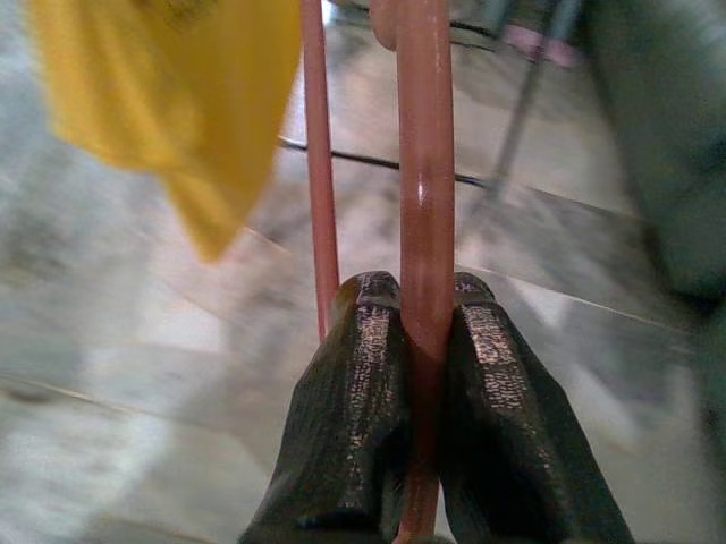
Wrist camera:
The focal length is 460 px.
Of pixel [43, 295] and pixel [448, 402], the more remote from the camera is pixel [43, 295].
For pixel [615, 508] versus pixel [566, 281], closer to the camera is pixel [615, 508].
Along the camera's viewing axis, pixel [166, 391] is 0.804 m out.
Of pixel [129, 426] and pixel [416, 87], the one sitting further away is pixel [129, 426].
